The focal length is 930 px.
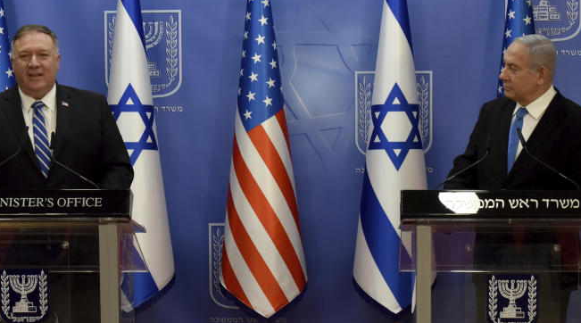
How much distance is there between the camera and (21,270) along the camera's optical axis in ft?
8.61

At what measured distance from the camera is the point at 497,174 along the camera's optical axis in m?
3.42

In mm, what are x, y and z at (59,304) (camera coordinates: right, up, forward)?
(-665, -412, 2650)

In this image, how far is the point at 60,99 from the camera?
10.5 ft

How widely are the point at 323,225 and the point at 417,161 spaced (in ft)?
2.12

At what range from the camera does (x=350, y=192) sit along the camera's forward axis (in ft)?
15.5

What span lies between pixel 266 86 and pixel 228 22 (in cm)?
49

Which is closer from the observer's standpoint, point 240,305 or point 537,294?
point 537,294

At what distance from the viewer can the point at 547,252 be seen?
2635mm

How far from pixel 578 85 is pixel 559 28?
303 millimetres

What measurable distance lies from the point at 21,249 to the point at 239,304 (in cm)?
189

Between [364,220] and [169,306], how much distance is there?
113 cm

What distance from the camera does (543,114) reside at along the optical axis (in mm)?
3304

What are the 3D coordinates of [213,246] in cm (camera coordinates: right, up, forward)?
(-39, -44, 474)

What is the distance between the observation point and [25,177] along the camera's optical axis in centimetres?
312

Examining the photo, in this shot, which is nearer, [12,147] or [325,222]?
[12,147]

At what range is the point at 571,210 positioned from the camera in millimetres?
2590

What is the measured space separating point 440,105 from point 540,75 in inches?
56.0

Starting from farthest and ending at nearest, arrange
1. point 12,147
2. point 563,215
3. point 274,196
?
1. point 274,196
2. point 12,147
3. point 563,215

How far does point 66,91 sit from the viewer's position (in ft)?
10.6

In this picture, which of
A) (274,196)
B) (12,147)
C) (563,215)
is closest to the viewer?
(563,215)

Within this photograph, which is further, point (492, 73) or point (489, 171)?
point (492, 73)

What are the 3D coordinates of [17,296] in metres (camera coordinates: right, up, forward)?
(-0.78, -0.39, 2.63)
